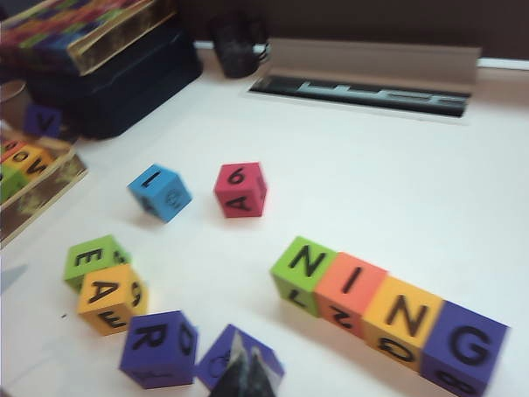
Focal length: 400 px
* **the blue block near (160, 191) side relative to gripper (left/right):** Left.
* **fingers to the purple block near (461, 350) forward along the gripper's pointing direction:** 144 millimetres.
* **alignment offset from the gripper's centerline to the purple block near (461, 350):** Right: 140 millimetres, then down: 169 millimetres.
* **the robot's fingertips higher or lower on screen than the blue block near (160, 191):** Lower.
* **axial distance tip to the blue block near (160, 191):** 384 millimetres.
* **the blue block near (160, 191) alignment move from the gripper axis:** Left: 160 millimetres, then down: 169 millimetres.
